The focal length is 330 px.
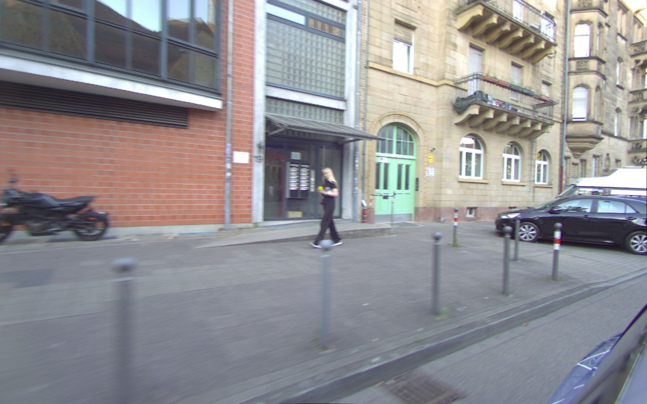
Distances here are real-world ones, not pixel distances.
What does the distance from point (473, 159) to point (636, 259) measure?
7.45 m

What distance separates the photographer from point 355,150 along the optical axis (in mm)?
11229

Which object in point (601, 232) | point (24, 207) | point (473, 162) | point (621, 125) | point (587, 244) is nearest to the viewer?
point (24, 207)

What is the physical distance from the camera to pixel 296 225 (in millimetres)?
9436

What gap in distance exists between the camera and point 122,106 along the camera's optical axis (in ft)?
25.2

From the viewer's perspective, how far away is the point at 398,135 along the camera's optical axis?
14.3 meters

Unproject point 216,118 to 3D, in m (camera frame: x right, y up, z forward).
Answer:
(-2.72, 2.03, 8.82)

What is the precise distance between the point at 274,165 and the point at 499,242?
7564mm

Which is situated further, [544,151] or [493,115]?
[544,151]

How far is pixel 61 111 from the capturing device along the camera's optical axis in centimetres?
705

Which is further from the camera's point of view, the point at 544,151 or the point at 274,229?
the point at 544,151

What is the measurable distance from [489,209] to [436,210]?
3211mm

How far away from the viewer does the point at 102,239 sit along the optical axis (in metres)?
6.90

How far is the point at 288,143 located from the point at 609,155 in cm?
2403

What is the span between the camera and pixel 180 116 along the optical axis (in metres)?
8.37

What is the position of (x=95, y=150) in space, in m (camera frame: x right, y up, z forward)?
(-4.95, 1.01, 7.42)

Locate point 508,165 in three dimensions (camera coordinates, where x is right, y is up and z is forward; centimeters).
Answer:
(915, 152, 1615)

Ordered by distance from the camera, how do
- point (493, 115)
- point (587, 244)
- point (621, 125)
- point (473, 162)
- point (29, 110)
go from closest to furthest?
1. point (29, 110)
2. point (587, 244)
3. point (493, 115)
4. point (473, 162)
5. point (621, 125)

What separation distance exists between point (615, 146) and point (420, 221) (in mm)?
20970

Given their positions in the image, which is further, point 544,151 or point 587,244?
point 544,151

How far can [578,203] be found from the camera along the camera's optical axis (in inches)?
372

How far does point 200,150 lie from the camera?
8620 mm

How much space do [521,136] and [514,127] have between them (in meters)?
1.19
